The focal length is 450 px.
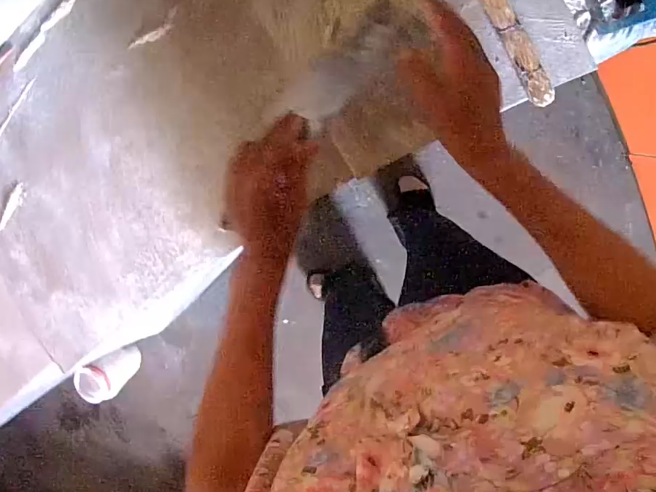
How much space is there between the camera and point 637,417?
173 millimetres

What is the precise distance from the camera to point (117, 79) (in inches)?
20.47

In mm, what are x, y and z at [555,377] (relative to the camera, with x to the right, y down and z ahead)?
(134, 75, 229)

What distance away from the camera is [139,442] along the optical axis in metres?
1.75

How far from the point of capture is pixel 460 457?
199 millimetres

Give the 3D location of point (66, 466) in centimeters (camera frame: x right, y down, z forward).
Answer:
(-146.3, 109.7, 187.9)

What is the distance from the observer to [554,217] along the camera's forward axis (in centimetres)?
33.6

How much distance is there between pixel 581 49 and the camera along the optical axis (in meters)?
0.46

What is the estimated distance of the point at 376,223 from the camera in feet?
4.46

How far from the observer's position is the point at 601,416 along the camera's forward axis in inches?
7.24

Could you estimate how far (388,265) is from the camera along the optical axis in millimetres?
1362
